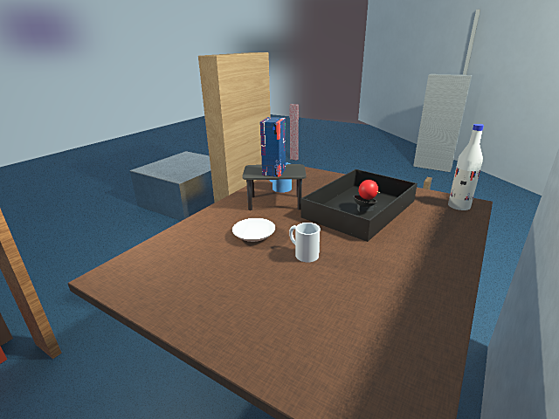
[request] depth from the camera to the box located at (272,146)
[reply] 115.9 centimetres
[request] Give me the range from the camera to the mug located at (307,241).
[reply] 93.4 centimetres
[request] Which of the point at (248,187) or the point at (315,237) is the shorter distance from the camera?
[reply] The point at (315,237)
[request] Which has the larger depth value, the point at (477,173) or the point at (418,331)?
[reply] The point at (477,173)
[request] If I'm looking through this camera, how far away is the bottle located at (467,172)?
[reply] 117.7 centimetres
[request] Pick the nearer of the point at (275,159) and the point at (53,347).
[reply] The point at (275,159)
